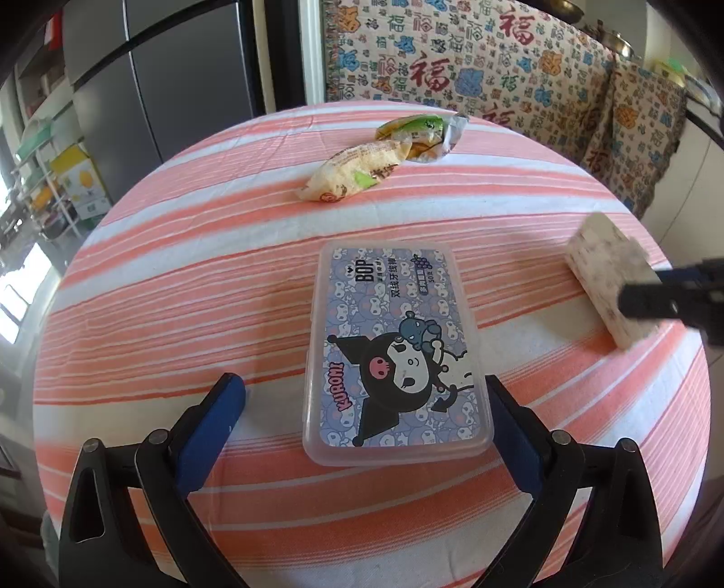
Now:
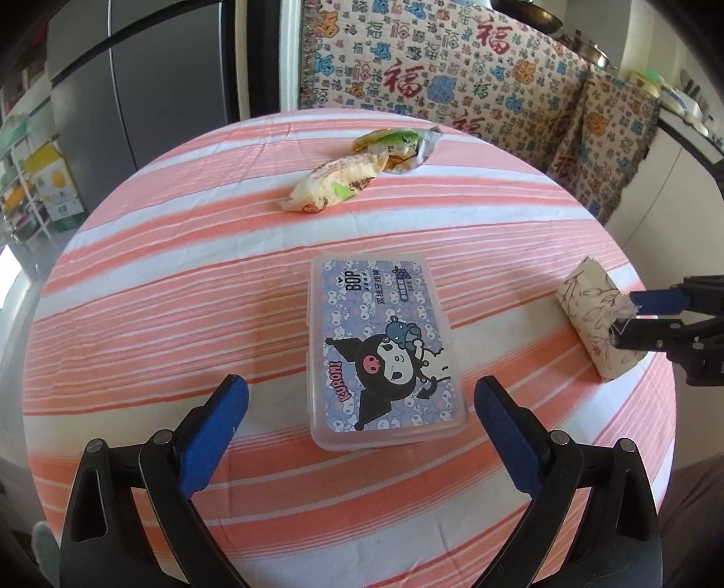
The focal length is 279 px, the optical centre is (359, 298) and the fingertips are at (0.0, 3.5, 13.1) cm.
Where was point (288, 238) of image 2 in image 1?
[304, 228]
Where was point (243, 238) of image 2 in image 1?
[257, 228]
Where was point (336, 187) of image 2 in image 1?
[357, 175]
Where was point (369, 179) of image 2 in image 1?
[391, 167]
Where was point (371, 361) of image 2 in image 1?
[379, 364]
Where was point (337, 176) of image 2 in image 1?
[358, 163]
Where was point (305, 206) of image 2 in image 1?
[322, 195]
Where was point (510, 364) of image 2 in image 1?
[543, 371]
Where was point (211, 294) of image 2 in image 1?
[220, 286]
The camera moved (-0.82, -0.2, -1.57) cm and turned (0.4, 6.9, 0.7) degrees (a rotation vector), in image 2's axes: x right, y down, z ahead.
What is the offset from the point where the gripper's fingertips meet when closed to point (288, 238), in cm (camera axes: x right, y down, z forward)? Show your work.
Match in image 1: (304, 228)
Lens distortion: small
With the camera's turn undone = (304, 228) rotated by (-0.4, -6.9, -0.7) degrees = (267, 229)
Parallax in x = 267 - 288 = -21 px
Pixels from centre = 267 - 359 = -92 px
Depth = (focal length · move right - pixels from centre · move ahead) / parallax = (279 · (-0.82) - (-92) · (-1.57)) / (-21) = (-228.78 - 144.44) / (-21) = -373.22 / (-21) = 17.8 cm
Right of the camera ≈ -4.7 cm
Down from the camera ≈ -4.0 cm
From the fingertips = (right, down, depth) - fingertips = (-4.7, -4.0, 17.8) - (0.0, 3.5, 13.1) = (-4.7, -7.5, 4.7) cm
Would closing now pinch that exact spot? no
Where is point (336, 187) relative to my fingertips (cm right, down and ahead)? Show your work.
Match in image 1: (357, 175)
Lens distortion: small
With the camera's turn undone = (357, 175) rotated by (-0.4, -6.9, -0.7) degrees = (322, 177)
Parallax in x = 322 - 336 = -14 px
Pixels from centre = 322 - 359 = -37 px
Depth = (focal length · move right - pixels from centre · move ahead) / parallax = (279 · (-0.82) - (-37) · (-1.57)) / (-14) = (-228.78 - 58.09) / (-14) = -286.87 / (-14) = 20.5 cm
Right of the camera ≈ -1.8 cm
Down from the camera ≈ -8.7 cm
From the fingertips = (right, down, depth) - fingertips = (-1.8, -8.7, 20.5) - (0.0, 3.5, 13.1) = (-1.8, -12.2, 7.4) cm
Would closing now pinch that exact spot? no
